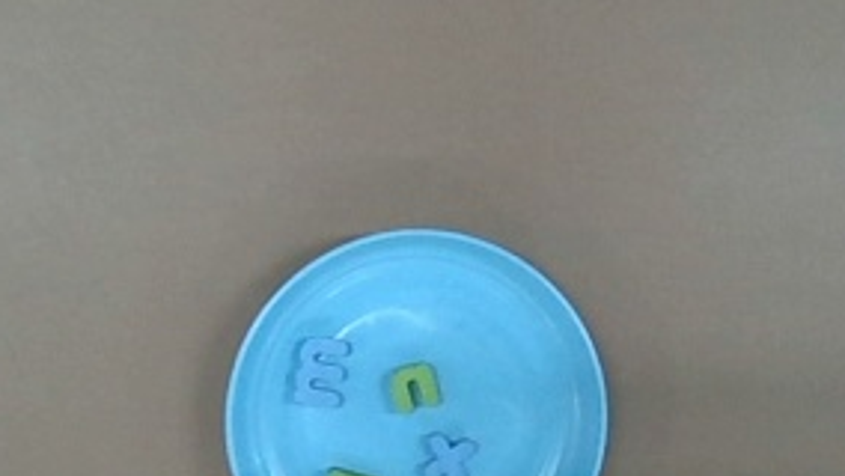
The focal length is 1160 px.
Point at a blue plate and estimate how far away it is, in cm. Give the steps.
Position in the image: (421, 397)
Opposite edges: (227, 419), (605, 419)
Size in the image = 605 − 227 = 378 px
Actual size ≈ 19.8 cm
Distance from the camera = focal length × actual size ÷ size in the image = 1160 × 19.8 ÷ 378 = 60.8 cm
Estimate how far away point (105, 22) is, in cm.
60.9
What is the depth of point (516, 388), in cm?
62.5
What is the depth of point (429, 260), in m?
0.613
